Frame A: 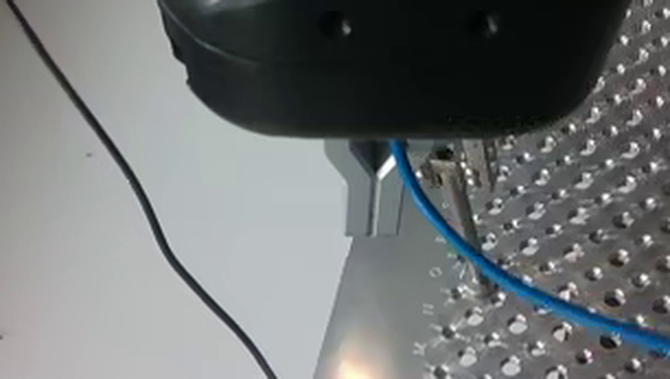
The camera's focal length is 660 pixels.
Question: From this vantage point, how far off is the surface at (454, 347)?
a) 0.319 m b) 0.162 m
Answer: a)

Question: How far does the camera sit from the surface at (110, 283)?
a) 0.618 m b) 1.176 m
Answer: b)

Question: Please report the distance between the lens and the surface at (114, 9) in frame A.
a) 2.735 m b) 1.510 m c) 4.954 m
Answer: b)

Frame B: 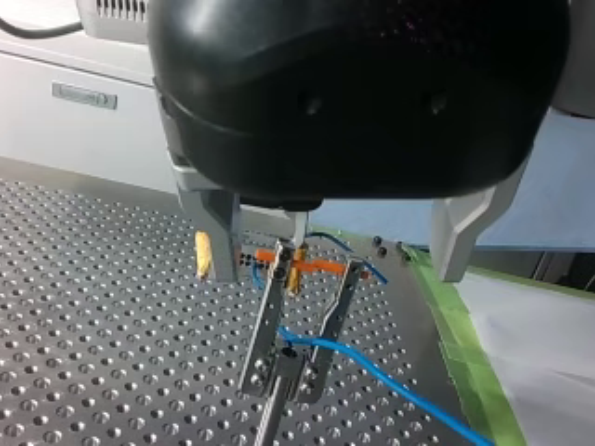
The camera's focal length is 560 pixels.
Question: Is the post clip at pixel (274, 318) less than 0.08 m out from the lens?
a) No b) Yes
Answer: a)

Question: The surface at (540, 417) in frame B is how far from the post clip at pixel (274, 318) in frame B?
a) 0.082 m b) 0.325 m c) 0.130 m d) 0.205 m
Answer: b)

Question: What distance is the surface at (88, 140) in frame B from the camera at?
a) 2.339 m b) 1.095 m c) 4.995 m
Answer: b)

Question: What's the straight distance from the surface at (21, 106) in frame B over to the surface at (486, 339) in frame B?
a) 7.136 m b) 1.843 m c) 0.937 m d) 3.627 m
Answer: c)

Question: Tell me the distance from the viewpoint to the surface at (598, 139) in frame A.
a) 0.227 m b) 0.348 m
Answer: b)

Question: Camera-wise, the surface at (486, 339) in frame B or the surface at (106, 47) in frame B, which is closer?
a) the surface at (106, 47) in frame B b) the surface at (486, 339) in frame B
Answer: b)

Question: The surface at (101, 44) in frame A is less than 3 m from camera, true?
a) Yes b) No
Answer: a)

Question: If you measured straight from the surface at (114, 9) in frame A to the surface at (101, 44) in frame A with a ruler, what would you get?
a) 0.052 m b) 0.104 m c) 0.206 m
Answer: b)

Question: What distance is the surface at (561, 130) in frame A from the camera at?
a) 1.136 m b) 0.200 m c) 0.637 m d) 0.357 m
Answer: d)

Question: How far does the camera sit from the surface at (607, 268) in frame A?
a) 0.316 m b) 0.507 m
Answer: a)

